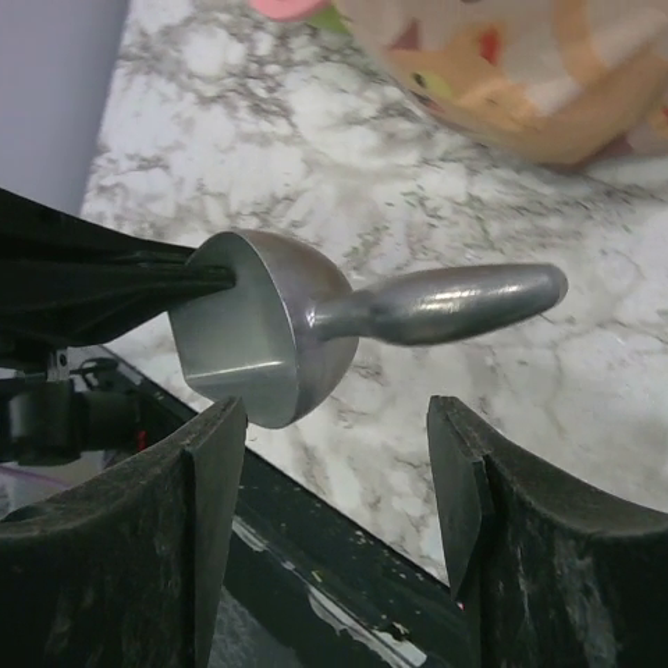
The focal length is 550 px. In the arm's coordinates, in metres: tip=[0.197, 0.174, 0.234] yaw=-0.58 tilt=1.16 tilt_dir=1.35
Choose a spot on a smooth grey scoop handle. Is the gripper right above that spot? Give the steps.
Smooth grey scoop handle: at (434, 306)
Spot straight below the gripper: (578, 411)
Error right in the picture ≈ 0.024 m, after correcting for the viewing angle (in raw pixels, the point is left of the landing spot)
Error up in the picture ≈ 0.026 m
Picture right, in the arm's axes = (cos(yaw), sin(yaw)) = (cos(-0.58), sin(-0.58)) = (0.836, -0.548)
Picture up, in the arm's axes = (-sin(yaw), cos(yaw)) = (0.548, 0.836)
Move = error right × picture right + error up × picture up = 0.024 × (0.836, -0.548) + 0.026 × (0.548, 0.836) = (0.034, 0.009) m
Target = tip + move = (0.197, 0.174) + (0.034, 0.009) = (0.231, 0.183) m
Distance to move = √(0.034² + 0.009²) = 0.035 m
Lined up (within 0.02 m)? 0.035 ≥ 0.02, so no
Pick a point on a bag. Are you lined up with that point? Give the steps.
Bag: at (558, 82)
Spot straight below the gripper: (578, 411)
Error right in the picture ≈ 0.033 m, after correcting for the viewing angle (in raw pixels, the point is left of the landing spot)
Error up in the picture ≈ 0.143 m
Picture right, in the arm's axes = (cos(yaw), sin(yaw)) = (cos(-0.58), sin(-0.58)) = (0.836, -0.548)
Picture up, in the arm's axes = (-sin(yaw), cos(yaw)) = (0.548, 0.836)
Move = error right × picture right + error up × picture up = 0.033 × (0.836, -0.548) + 0.143 × (0.548, 0.836) = (0.106, 0.101) m
Target = tip + move = (0.197, 0.174) + (0.106, 0.101) = (0.303, 0.275) m
Distance to move = √(0.106² + 0.101²) = 0.146 m
Lined up (within 0.02 m)? 0.146 ≥ 0.02, so no
